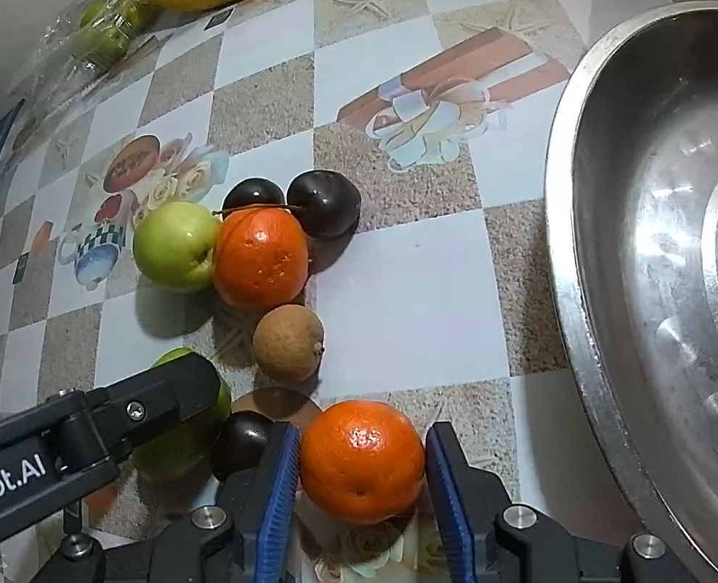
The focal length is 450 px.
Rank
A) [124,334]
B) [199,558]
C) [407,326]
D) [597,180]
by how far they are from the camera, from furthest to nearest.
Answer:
[124,334], [407,326], [597,180], [199,558]

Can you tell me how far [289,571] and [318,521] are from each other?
0.023 meters

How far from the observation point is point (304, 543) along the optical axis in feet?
0.445

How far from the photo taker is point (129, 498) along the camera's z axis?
0.167m

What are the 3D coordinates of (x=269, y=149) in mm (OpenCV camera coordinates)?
(-43, -69, 203)

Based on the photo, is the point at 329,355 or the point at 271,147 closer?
the point at 329,355

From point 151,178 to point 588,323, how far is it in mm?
236

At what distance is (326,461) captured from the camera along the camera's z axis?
109 millimetres

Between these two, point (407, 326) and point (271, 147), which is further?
point (271, 147)

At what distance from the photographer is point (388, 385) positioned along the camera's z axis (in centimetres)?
14.5

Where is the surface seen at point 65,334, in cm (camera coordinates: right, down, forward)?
(-17.6, 2.3, 22.3)

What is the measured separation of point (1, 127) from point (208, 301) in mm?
596

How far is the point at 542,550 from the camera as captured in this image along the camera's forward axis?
63 millimetres

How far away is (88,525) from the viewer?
17.0 cm

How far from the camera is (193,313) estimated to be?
187mm

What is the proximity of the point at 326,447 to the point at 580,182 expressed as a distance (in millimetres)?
103

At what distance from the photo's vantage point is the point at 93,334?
0.211 m

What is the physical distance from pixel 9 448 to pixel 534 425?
0.440 ft

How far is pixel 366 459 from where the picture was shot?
0.108m

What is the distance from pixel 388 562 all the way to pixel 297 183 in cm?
13.6

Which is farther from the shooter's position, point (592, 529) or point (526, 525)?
point (592, 529)

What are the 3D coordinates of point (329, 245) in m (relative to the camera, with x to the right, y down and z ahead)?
(-0.011, -0.018, 0.172)

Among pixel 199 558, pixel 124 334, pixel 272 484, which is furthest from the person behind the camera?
pixel 124 334
